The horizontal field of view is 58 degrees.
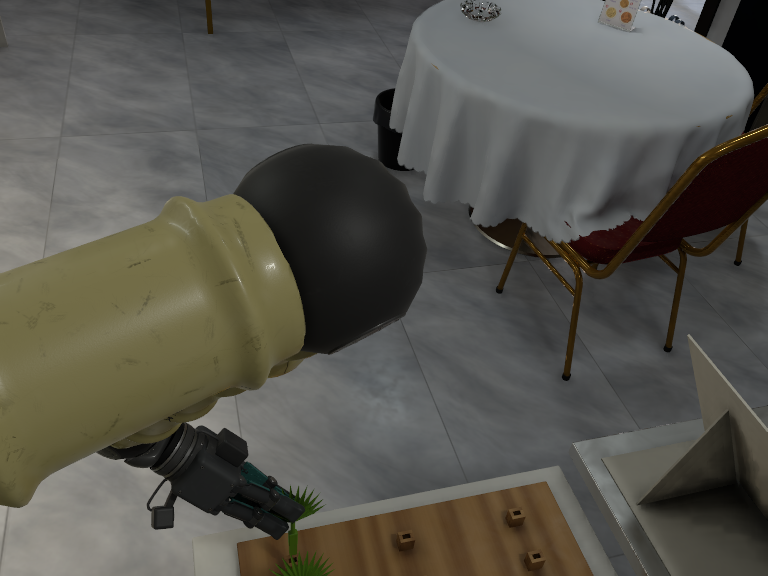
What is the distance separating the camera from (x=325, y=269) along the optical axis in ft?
1.093

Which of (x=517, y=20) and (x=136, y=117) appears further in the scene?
(x=136, y=117)

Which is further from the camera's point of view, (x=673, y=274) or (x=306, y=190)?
(x=673, y=274)

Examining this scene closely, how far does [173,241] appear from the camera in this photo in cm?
31.6

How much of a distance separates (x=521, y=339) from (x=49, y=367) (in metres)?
2.218

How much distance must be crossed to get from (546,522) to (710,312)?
187.7 cm

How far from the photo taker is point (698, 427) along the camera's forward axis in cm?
112.9

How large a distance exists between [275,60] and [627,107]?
241.0 centimetres

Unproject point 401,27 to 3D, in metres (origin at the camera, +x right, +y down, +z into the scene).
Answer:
(0.115, -1.709, 4.525)

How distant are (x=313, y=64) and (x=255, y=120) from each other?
756 mm

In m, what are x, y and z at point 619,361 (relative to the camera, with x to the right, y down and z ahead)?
(0.807, 0.252, 2.364)

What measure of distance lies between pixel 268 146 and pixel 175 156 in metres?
0.424

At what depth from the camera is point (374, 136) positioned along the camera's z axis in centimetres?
339.7

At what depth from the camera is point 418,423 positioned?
2.088 metres

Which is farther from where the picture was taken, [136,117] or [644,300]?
[136,117]

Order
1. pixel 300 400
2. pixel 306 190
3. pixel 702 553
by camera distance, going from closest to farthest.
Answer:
pixel 306 190 → pixel 702 553 → pixel 300 400

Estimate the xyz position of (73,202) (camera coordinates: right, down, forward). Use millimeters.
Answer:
(-1249, -344, 2776)

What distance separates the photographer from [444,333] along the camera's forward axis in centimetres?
239.3

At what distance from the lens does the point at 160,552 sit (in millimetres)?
1716

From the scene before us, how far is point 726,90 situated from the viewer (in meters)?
2.304

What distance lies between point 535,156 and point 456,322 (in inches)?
25.35

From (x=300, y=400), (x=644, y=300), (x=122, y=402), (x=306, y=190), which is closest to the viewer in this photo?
(x=122, y=402)

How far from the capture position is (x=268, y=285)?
1.060 feet
